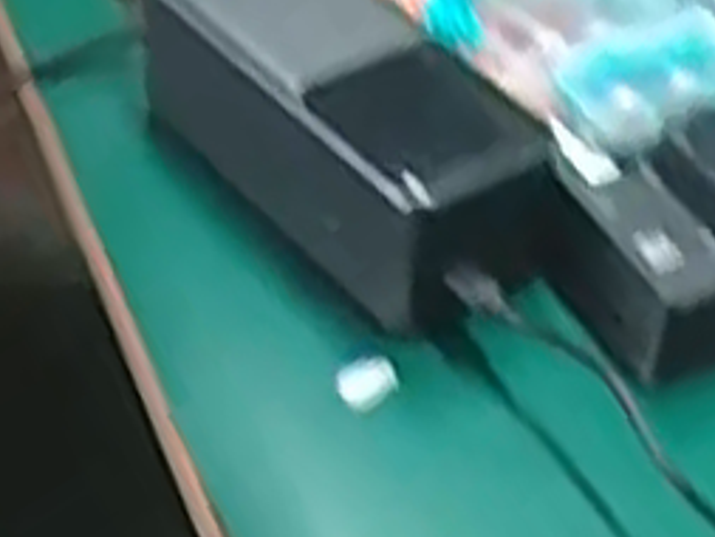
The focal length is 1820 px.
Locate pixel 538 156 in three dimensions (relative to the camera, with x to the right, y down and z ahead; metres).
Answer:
(0.047, -0.029, 0.471)

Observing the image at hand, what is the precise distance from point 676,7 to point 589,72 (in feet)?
0.166

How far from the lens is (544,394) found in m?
0.462

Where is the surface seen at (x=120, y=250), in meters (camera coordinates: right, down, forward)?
(-0.063, -0.005, 0.487)

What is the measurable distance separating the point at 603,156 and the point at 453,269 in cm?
5.7

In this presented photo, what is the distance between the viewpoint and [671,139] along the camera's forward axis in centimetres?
48.3

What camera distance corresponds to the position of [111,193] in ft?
1.652

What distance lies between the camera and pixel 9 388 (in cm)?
109.9

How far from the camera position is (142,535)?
3.813ft

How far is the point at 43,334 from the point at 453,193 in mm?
659

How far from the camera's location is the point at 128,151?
522 mm

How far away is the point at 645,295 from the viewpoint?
46.5 cm

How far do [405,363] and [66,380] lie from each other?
0.659 metres

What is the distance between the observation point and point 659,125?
1.600 feet

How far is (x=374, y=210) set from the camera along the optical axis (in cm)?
46.5

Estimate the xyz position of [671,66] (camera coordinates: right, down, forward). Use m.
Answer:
(0.086, -0.055, 0.501)

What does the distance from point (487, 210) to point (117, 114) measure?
127 mm
